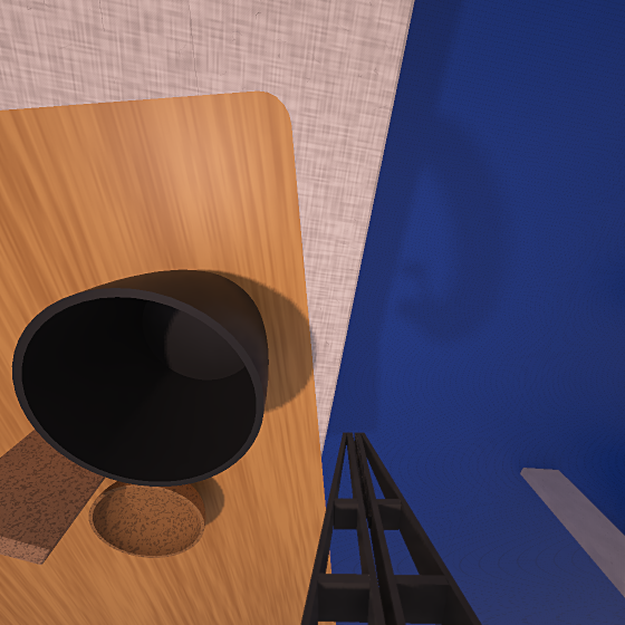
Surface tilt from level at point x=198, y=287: 87°
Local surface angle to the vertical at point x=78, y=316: 3°
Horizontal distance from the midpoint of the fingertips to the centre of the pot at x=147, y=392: 90 mm
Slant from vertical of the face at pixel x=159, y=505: 90°
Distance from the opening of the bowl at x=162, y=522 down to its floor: 21 mm
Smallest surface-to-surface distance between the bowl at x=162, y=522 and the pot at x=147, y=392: 76 mm
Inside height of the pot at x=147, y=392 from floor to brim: 76 mm
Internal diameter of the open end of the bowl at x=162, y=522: 85 mm
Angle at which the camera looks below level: 69°
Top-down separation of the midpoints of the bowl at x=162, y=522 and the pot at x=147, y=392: 171 mm
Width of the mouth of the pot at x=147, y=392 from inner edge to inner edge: 99 mm
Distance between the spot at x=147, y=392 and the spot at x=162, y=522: 163 mm
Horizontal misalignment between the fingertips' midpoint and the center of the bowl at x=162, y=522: 217 mm
